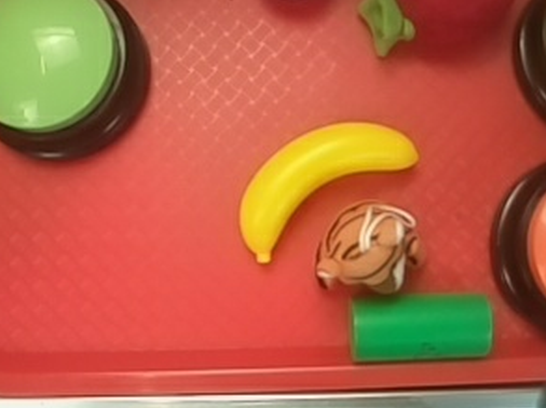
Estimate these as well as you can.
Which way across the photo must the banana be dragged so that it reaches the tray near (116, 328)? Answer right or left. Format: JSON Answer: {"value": "left"}
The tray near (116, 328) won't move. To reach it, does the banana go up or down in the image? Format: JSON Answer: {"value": "down"}
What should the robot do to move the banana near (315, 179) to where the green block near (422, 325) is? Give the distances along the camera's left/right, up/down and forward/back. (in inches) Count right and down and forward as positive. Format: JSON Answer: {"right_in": 1.8, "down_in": 2.5, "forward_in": -0.4}
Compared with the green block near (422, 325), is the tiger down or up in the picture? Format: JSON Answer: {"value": "up"}
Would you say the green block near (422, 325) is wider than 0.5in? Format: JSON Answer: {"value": true}
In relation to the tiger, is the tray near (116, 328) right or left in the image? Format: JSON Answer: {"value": "left"}
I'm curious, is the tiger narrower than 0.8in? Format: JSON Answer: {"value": false}
